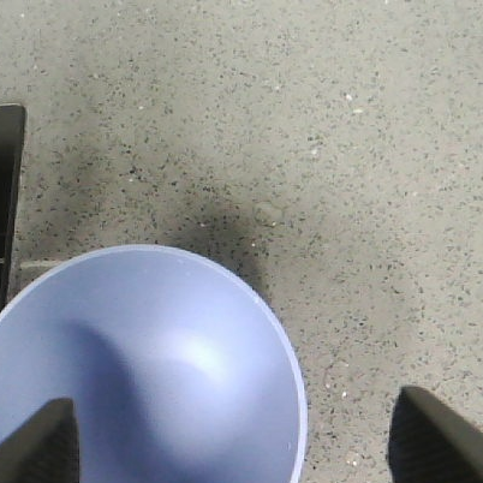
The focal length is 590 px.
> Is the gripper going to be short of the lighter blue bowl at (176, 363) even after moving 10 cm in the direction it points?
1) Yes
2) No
1)
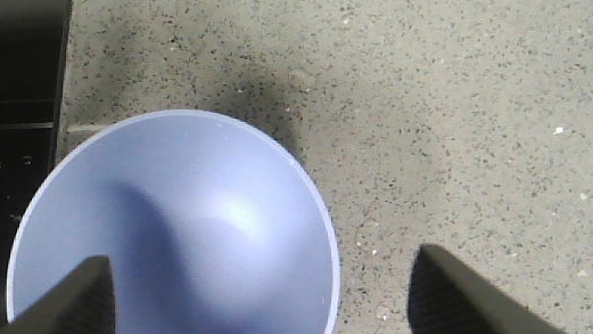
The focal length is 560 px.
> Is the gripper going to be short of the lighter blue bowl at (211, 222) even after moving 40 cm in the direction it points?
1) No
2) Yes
1)
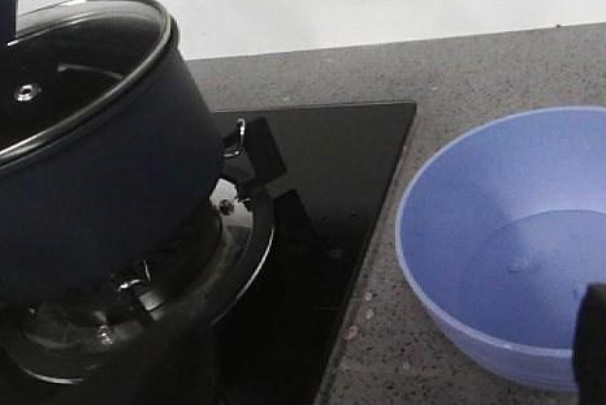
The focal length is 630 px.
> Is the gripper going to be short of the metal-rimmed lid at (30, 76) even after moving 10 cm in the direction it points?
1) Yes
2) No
1)
